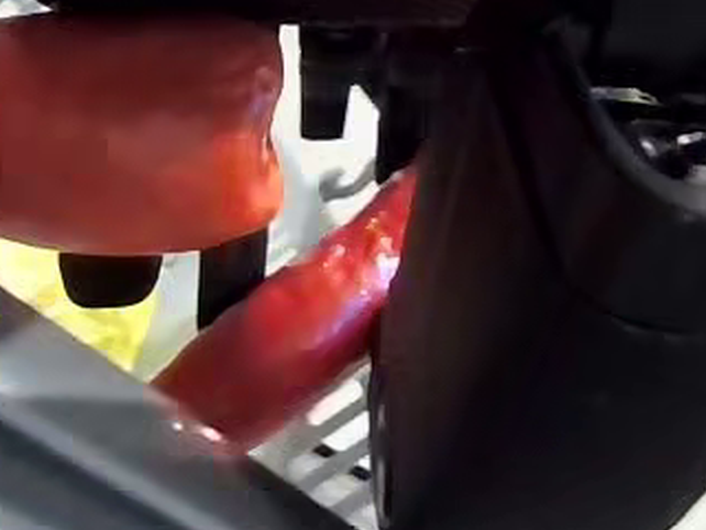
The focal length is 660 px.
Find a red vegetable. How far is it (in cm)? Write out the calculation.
Location: (287, 326)
Edge pixels: (278, 272), (354, 366)
Span in pixels = sqrt((354 - 278)**2 + (366 - 272)**2) = 121 px
Physical span ~ 2.3 cm
Distance = focal length * physical span / span in pixels = 660 * 2.3 / 121 = 12.5 cm
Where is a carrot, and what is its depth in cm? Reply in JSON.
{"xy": [64, 126], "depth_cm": 8.6}
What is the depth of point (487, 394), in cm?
6.0
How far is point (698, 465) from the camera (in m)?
0.06
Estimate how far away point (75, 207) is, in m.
0.09
